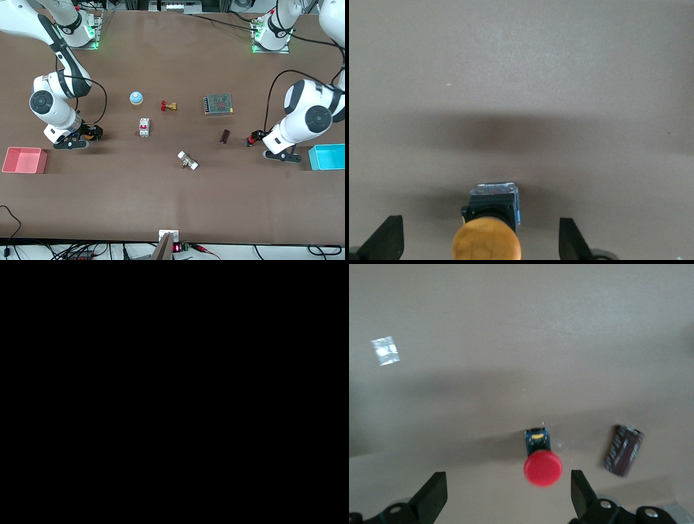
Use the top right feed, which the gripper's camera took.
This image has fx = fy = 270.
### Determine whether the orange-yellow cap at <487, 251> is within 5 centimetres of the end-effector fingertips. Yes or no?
Yes.

